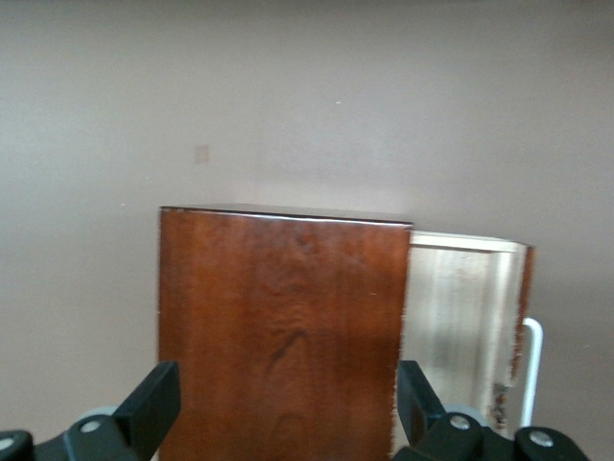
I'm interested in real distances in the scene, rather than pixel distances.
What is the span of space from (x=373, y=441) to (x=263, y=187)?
1.237 ft

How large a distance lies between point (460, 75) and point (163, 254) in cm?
45.2

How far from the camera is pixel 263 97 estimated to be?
567 millimetres

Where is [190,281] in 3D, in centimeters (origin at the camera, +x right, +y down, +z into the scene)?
(-12.5, 4.9, 38.9)

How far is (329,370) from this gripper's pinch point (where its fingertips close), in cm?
22.0

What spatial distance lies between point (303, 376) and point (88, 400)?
0.529 metres

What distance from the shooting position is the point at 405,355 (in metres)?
0.428

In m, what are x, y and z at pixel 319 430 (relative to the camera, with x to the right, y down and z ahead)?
(0.010, 0.200, 0.378)

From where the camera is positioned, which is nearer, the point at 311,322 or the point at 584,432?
the point at 311,322

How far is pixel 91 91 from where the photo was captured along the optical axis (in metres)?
0.620

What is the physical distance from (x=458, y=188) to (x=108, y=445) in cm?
51.7

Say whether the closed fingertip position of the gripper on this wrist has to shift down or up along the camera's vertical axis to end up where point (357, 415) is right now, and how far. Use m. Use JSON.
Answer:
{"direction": "down", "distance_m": 0.118}

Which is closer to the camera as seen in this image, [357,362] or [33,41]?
[357,362]

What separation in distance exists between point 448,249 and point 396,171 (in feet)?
0.561

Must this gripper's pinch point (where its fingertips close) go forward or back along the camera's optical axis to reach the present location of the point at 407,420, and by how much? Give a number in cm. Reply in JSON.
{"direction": "back", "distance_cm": 3.0}

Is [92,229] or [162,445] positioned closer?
[162,445]

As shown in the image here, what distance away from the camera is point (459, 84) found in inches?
20.16

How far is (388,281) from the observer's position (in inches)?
13.81

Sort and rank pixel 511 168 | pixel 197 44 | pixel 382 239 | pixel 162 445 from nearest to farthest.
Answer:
pixel 382 239
pixel 162 445
pixel 511 168
pixel 197 44

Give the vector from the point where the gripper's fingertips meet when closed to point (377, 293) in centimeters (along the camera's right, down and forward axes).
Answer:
(7.4, -0.6, 18.9)

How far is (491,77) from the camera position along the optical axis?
0.503m

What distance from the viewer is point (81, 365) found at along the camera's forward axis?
2.216 feet

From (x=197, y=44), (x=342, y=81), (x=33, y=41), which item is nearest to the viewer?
(x=342, y=81)

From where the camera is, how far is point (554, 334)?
51.9cm

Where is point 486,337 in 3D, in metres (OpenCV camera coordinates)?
(0.187, 0.109, 0.391)

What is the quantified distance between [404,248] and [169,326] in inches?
10.19

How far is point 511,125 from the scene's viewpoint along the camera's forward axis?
504 mm
